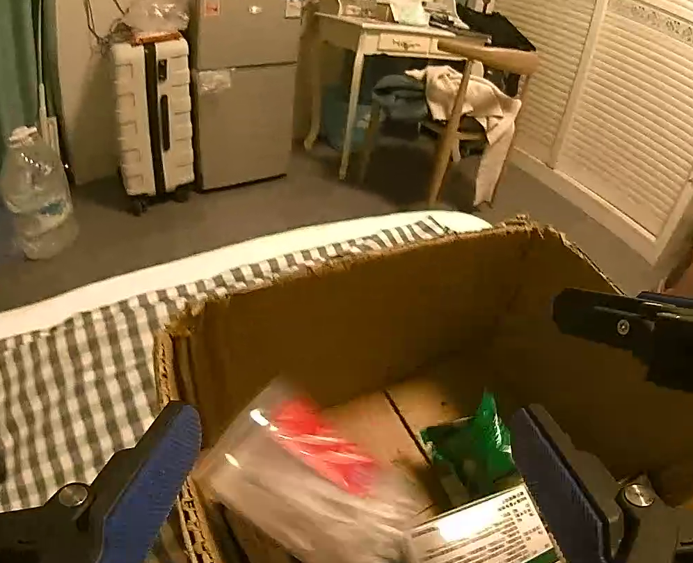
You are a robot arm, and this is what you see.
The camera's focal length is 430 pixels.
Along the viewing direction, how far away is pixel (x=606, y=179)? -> 1760 millimeters or so.
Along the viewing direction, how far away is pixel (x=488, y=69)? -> 1780 millimeters or so.
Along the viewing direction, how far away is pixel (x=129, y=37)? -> 1135 millimeters or so.
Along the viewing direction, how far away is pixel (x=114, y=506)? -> 63 millimeters or so.
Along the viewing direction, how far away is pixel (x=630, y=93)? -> 1495 millimeters or so.
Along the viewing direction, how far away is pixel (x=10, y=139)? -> 963 millimeters or so.
